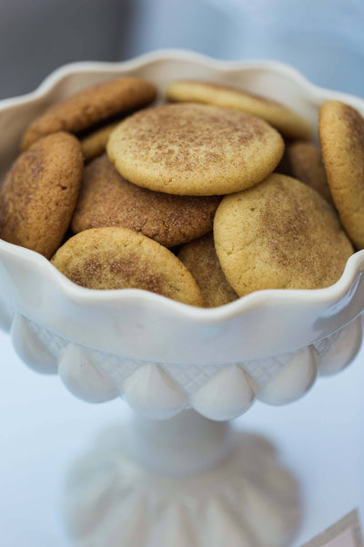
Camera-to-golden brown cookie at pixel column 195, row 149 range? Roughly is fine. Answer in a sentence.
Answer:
It's roughly 42cm from the lens.
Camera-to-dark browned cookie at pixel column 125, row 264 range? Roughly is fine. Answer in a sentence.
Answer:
It's roughly 39cm from the lens.
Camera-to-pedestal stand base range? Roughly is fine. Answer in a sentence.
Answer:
It's roughly 46cm from the lens.
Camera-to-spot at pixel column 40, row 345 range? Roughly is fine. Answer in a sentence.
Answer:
It's roughly 41cm from the lens.
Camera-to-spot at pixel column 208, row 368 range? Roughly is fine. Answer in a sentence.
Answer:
It's roughly 38cm from the lens.
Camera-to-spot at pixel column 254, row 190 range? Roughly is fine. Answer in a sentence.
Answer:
It's roughly 42cm from the lens.
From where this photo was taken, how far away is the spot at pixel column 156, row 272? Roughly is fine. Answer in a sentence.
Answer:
The camera is 39cm from the spot at pixel column 156, row 272.
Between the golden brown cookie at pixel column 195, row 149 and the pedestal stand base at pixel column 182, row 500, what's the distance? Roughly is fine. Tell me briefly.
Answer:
Roughly 17cm.
